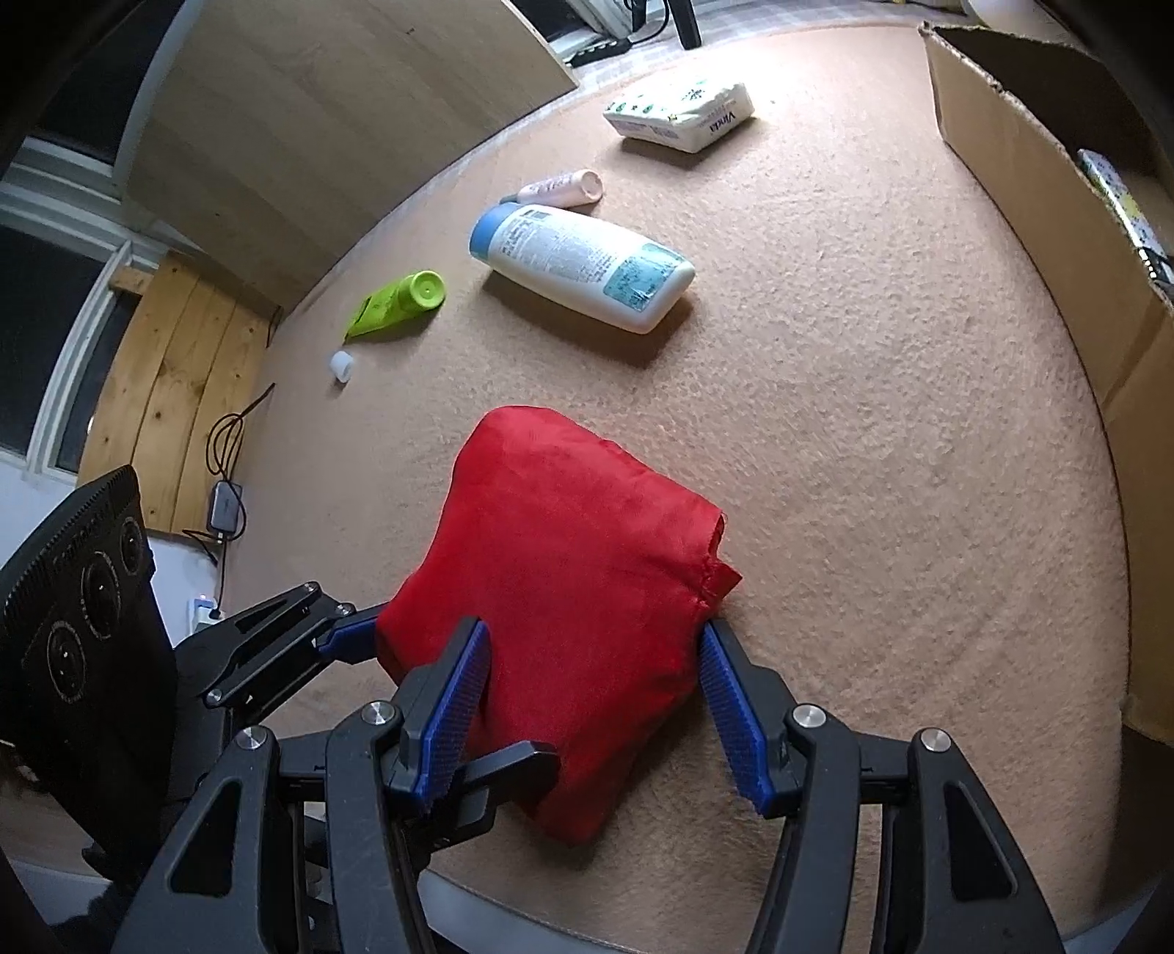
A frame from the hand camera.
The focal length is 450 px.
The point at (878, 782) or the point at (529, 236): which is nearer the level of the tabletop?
point at (529, 236)
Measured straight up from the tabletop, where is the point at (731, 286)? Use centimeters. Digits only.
0.0
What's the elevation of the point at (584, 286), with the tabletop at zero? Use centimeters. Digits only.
2.2
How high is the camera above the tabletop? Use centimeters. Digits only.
13.9
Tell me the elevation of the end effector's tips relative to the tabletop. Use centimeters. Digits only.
2.5
